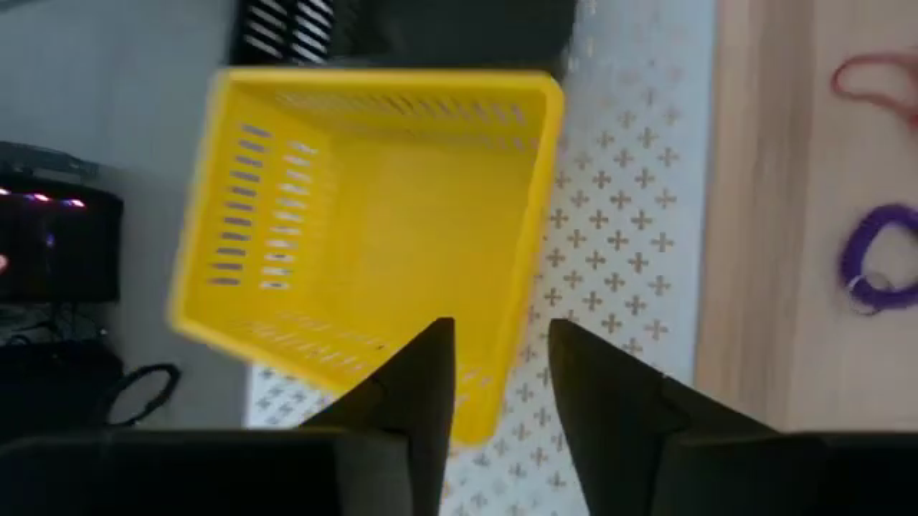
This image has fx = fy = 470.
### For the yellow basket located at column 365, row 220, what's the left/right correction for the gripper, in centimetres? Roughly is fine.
6 centimetres to the left

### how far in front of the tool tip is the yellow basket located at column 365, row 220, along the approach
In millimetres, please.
about 129 millimetres

